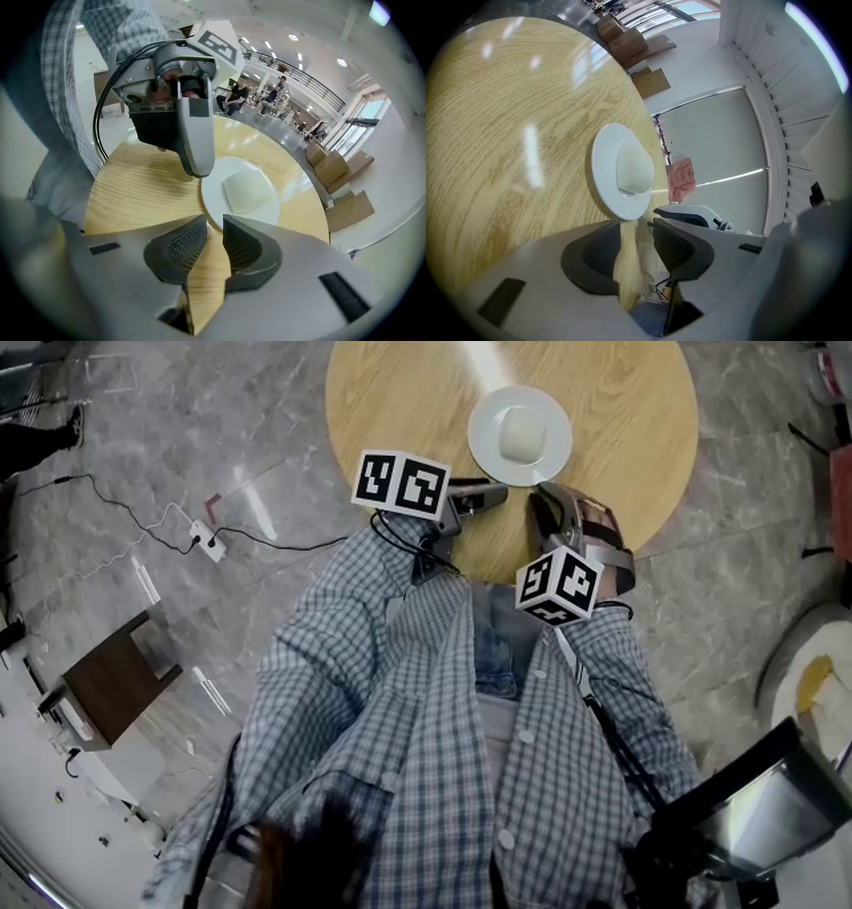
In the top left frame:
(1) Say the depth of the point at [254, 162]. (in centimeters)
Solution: 22.6
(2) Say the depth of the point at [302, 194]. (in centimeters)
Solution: 22.0
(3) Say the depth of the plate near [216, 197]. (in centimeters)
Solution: 13.5
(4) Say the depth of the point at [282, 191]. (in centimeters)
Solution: 19.6
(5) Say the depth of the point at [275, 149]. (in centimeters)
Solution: 32.6
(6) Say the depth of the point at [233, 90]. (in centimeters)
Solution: 198.5
